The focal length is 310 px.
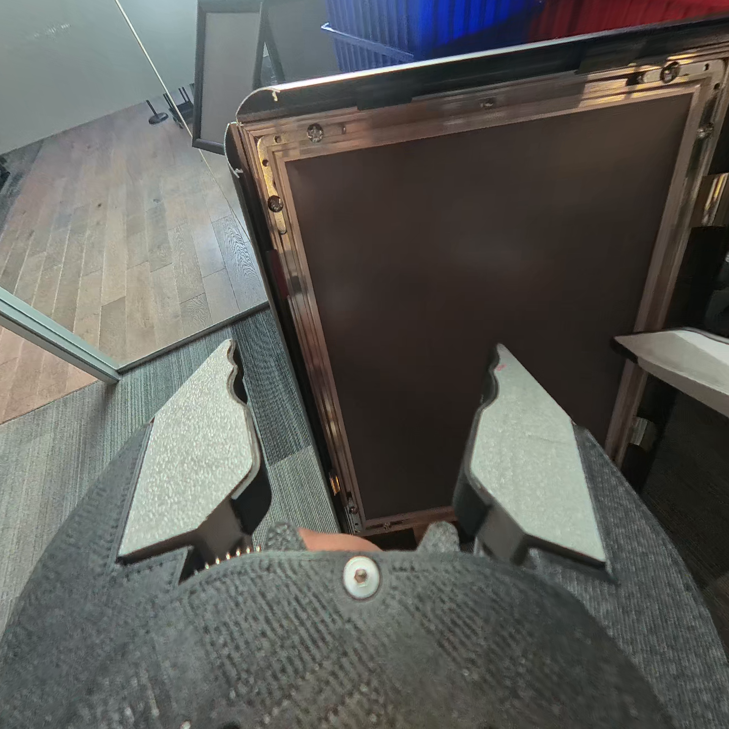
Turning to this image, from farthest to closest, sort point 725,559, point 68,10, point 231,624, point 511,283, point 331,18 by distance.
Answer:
point 725,559
point 68,10
point 331,18
point 511,283
point 231,624

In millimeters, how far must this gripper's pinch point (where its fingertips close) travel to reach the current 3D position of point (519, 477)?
98

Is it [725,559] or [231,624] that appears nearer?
[231,624]

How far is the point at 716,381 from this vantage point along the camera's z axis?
101mm

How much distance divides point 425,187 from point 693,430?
1.452 metres

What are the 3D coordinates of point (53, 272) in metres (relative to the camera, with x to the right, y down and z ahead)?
(-2.329, -0.687, 2.293)

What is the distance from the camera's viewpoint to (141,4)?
84.0 cm

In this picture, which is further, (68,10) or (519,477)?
(68,10)

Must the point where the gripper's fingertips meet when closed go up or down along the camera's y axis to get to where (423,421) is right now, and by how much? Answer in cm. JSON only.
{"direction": "down", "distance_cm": 5.8}

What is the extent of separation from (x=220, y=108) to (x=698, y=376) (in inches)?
41.90

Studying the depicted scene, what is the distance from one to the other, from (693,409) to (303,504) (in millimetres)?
1447

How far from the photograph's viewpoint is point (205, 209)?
7.957 ft

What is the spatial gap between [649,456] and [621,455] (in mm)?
22

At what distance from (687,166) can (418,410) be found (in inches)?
8.15

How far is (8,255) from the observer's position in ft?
8.389

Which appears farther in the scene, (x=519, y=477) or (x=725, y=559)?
(x=725, y=559)

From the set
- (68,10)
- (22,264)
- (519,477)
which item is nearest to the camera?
(519,477)

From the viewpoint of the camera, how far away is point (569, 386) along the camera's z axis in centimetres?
22.9

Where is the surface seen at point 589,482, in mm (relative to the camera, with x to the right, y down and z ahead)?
(51, 27, 69)

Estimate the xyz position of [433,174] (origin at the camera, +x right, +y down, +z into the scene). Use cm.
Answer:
(3.7, -10.0, 16.1)

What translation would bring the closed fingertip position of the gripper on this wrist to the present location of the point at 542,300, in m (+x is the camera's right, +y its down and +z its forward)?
(0.115, -0.026, 0.046)

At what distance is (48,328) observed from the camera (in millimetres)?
1340

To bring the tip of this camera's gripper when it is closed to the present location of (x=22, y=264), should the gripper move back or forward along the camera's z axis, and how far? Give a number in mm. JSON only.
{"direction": "forward", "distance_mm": 2282}

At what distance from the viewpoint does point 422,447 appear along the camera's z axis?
243mm

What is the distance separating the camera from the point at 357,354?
0.203m

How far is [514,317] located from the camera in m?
0.201

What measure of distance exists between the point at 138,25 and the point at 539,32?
1061 mm
